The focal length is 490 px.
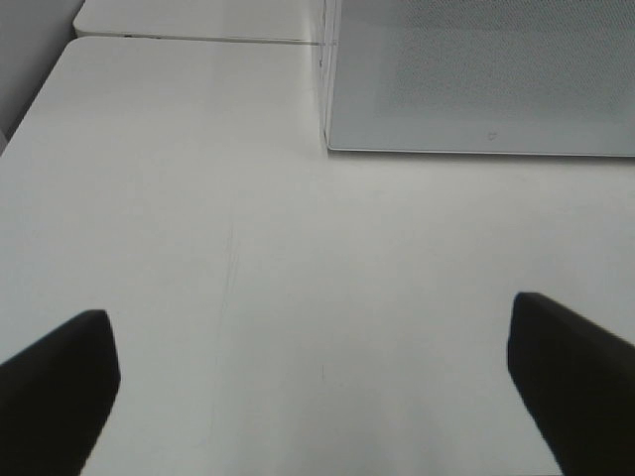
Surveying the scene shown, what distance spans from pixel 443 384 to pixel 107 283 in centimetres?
28.6

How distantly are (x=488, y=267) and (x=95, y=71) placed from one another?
1.743 feet

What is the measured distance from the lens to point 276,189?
1.649ft

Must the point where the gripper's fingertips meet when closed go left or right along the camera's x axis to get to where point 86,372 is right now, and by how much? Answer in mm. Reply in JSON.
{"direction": "left", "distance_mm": 49}

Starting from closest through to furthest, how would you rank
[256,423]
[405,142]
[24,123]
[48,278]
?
[256,423] < [48,278] < [405,142] < [24,123]

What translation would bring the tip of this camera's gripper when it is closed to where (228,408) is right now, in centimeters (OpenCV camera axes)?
(-6.2, 10.5, 23.1)

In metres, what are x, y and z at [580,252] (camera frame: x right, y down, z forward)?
(0.247, 0.034, 0.460)

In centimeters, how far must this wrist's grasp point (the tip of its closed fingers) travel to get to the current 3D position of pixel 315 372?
26.6

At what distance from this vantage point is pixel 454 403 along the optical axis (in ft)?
1.185

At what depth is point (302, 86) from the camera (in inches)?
24.73

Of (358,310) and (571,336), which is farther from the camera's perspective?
(358,310)

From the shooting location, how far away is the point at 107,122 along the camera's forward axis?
0.565 meters

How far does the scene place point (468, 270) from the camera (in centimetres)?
44.3

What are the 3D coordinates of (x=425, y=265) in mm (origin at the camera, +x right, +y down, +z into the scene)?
(99, 44, 445)

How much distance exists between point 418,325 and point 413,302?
0.071ft

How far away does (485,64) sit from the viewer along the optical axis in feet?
1.476

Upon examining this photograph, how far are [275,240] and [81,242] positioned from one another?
0.573ft

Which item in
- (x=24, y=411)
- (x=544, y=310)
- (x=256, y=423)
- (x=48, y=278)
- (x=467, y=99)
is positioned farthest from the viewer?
(x=467, y=99)

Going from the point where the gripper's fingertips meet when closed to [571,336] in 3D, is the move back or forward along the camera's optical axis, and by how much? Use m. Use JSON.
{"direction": "back", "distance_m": 0.024}

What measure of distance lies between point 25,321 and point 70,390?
1.138ft

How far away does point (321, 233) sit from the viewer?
1.527 feet

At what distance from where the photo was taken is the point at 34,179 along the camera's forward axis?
500 mm

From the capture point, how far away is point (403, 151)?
531mm

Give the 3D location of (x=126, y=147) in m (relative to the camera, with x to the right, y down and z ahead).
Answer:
(-0.207, -0.076, 0.539)

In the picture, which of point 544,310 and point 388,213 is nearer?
point 544,310

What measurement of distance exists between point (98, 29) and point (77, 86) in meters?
0.142

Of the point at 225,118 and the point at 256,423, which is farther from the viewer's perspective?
the point at 225,118
